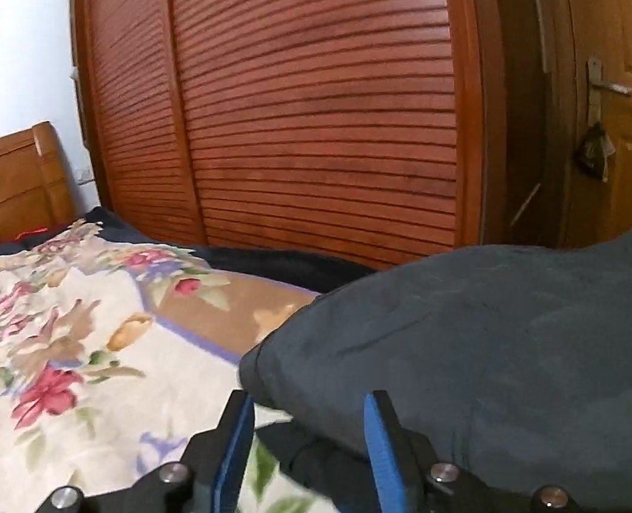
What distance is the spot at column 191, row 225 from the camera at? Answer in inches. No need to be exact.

39 inches

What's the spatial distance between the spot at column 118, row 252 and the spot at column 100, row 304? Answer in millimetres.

205 millimetres

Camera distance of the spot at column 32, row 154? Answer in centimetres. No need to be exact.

132 centimetres

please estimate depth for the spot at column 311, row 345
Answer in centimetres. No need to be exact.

27 centimetres

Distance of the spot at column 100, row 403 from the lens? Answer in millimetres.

416 millimetres

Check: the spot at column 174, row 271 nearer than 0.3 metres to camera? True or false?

False

